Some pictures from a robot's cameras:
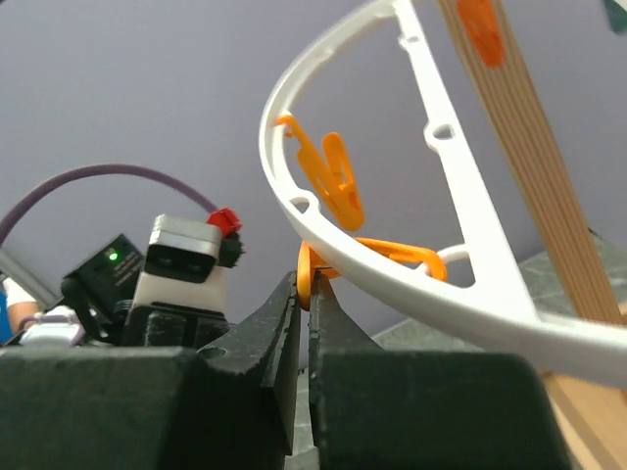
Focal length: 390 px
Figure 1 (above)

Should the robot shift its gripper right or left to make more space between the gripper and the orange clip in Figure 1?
left
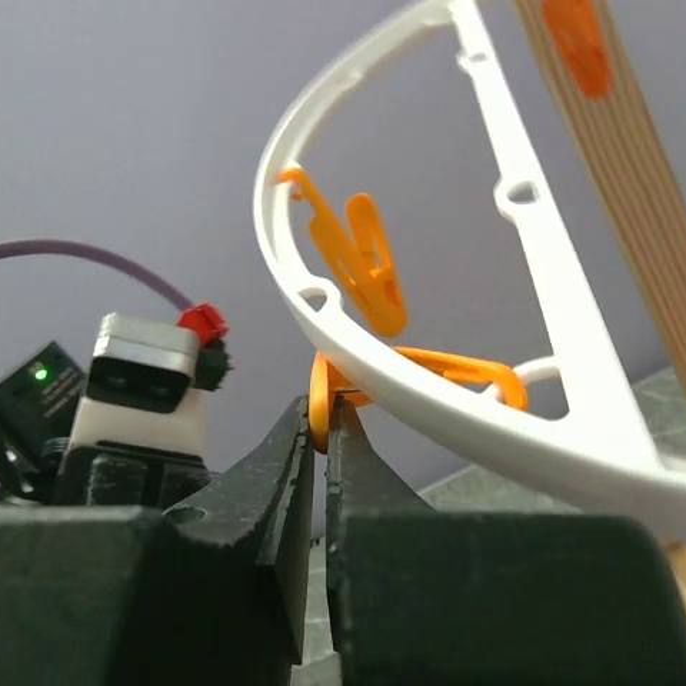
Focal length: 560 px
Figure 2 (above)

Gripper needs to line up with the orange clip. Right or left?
right
